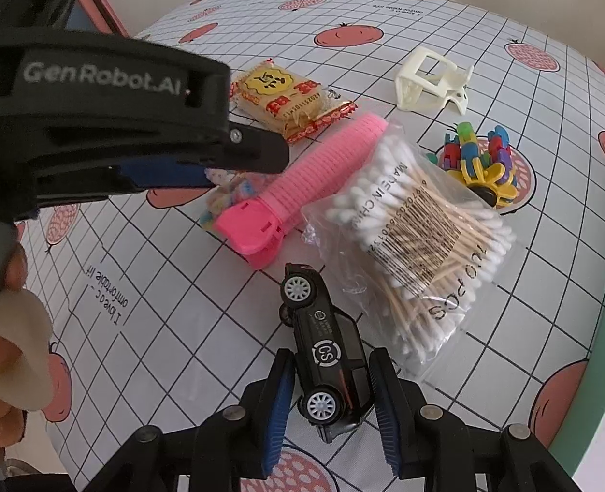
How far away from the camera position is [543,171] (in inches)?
5.52

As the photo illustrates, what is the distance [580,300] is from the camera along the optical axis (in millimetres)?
104

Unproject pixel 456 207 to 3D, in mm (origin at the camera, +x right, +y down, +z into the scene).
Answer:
(60, -16, 105)

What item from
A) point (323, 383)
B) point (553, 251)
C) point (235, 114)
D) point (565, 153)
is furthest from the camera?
point (235, 114)

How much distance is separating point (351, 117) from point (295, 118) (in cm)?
4.1

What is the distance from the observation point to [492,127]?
163mm

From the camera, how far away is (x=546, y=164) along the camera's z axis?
0.464 ft

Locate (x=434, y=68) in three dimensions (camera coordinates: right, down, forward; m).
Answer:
(0.106, -0.154, 0.202)

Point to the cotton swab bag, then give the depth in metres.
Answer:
(415, 238), 0.101 metres

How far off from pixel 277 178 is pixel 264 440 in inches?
4.68

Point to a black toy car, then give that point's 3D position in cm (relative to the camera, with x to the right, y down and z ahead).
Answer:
[328, 354], at (0.9, 3.9, 10.1)

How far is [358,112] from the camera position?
19.2 cm

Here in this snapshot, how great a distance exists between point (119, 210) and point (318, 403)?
219 millimetres

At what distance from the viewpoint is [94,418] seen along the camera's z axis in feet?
0.466

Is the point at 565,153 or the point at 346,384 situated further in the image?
the point at 565,153

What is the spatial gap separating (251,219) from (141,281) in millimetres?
96

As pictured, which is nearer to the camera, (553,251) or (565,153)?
(553,251)

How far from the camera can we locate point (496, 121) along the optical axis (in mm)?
164

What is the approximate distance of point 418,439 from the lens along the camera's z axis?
64 millimetres
